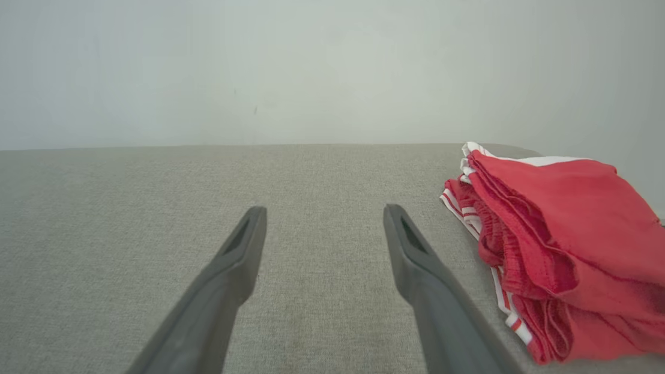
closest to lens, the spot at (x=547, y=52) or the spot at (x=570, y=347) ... The spot at (x=570, y=347)
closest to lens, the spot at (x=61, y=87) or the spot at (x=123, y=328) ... The spot at (x=123, y=328)
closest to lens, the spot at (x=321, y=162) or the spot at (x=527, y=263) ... The spot at (x=527, y=263)
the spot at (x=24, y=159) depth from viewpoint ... 15.9 inches
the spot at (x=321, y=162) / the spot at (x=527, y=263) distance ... 10.4 inches
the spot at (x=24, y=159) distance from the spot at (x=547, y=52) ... 34.1 inches
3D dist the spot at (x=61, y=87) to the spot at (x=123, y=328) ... 24.1 inches
